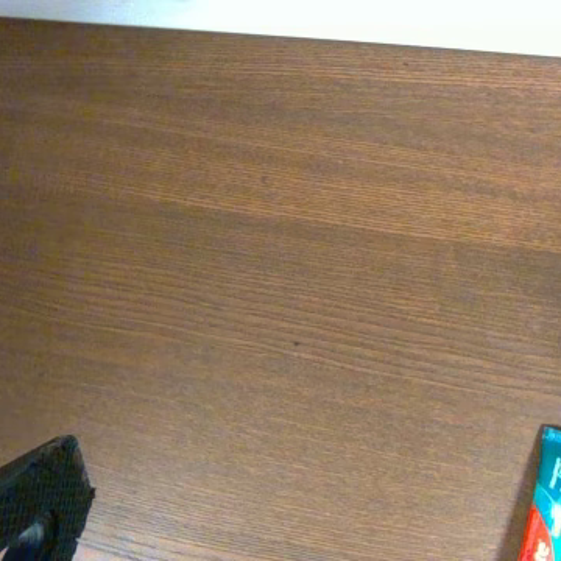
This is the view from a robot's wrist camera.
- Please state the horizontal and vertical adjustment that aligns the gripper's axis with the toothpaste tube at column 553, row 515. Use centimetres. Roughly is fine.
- 14 centimetres to the right; 20 centimetres down
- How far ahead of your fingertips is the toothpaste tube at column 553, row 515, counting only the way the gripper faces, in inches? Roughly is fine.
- 6 inches
